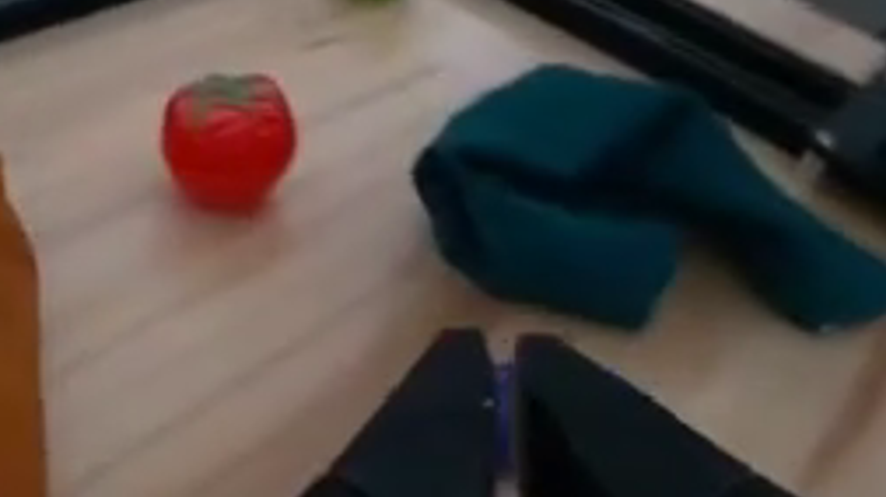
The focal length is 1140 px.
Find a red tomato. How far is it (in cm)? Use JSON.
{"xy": [229, 120], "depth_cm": 44.2}
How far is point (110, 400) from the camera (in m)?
0.375
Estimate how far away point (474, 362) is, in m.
0.099
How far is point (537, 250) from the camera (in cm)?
44.3
